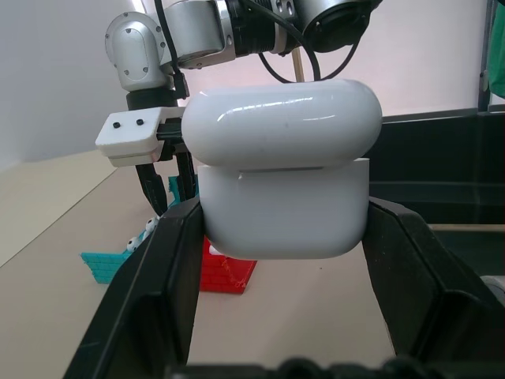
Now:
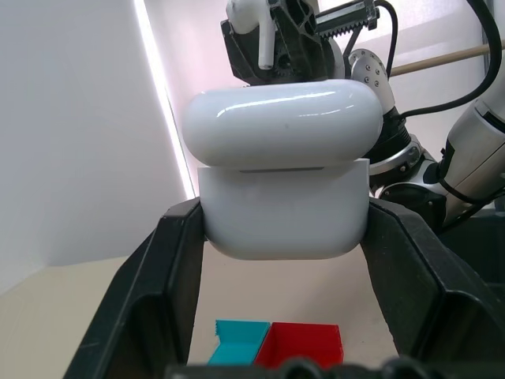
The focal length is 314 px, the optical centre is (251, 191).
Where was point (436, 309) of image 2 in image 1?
on the gripper
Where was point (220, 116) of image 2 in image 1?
moved
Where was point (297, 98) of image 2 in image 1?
moved
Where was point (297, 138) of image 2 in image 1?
moved
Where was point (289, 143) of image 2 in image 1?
moved
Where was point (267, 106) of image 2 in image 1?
moved
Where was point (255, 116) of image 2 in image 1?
moved
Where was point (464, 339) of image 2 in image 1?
on the gripper
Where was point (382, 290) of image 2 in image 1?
on the gripper
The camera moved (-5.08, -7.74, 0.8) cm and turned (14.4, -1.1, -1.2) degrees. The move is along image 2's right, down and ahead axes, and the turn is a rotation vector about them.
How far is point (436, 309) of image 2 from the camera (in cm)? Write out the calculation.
Match in image 1: it moves with the camera, so can't triangulate
Depth by eye: about 6.0 cm
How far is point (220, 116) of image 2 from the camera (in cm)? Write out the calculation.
Match in image 1: it moved, so can't triangulate
Depth by eye: about 7.4 cm
